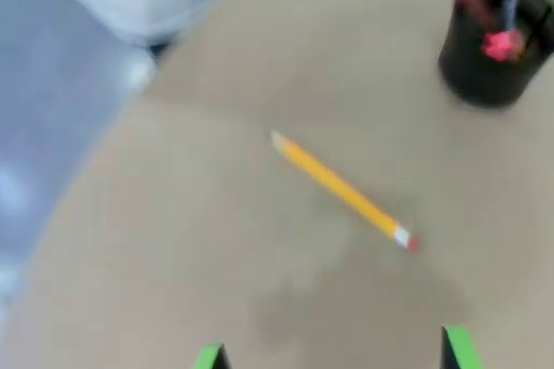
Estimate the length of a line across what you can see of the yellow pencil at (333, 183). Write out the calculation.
Actual size ≈ 15.5 cm
Edge pixels: (271, 135), (416, 246)
Apparent size = √((416 - 271)² + (246 - 135)²) = 183 px
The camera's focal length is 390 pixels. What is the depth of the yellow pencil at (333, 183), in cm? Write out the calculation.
Depth = focal length · actual size / apparent size = 390 · 15.5 / 183 = 33.0 cm
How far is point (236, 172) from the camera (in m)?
0.333
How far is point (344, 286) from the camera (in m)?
0.317
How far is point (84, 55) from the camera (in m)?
1.446
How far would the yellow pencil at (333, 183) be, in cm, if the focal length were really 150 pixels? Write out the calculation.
Depth = focal length · actual size / apparent size = 150 · 15.5 / 183 = 12.7 cm
